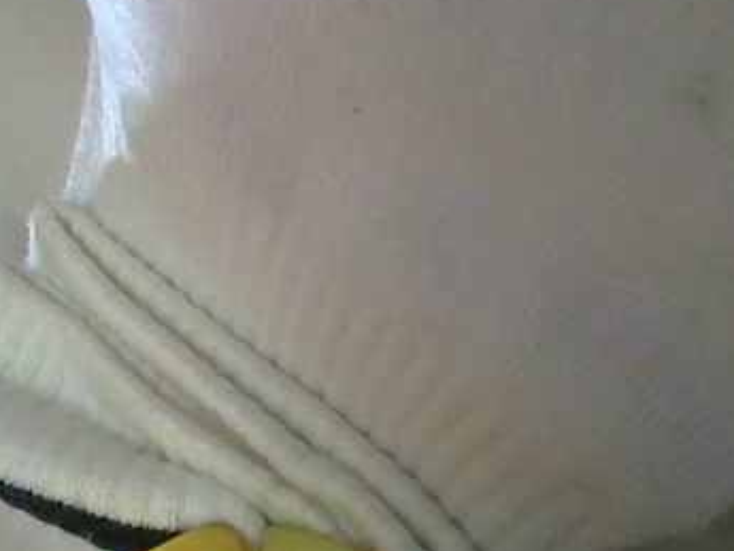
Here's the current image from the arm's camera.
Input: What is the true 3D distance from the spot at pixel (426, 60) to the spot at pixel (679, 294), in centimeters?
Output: 3 cm
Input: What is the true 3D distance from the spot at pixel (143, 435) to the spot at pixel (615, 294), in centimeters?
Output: 5 cm
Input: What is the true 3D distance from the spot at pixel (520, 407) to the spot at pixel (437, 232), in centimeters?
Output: 2 cm
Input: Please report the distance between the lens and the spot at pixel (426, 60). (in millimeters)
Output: 77 mm
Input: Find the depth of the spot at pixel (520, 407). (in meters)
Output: 0.08 m
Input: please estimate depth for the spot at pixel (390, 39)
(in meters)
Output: 0.08 m
